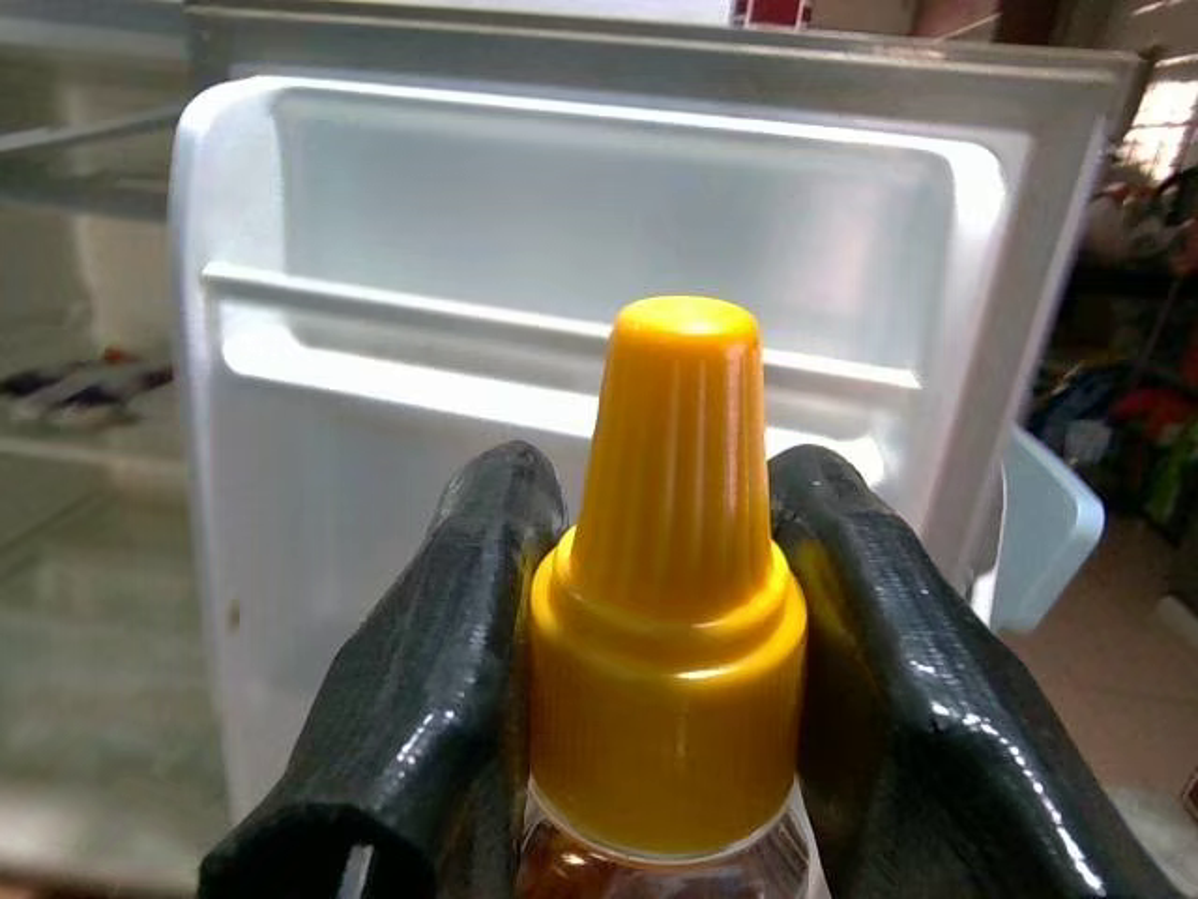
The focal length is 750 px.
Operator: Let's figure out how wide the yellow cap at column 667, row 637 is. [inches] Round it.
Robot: 1
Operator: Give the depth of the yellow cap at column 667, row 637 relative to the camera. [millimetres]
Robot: 66
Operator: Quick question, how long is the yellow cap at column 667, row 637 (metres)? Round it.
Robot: 0.05
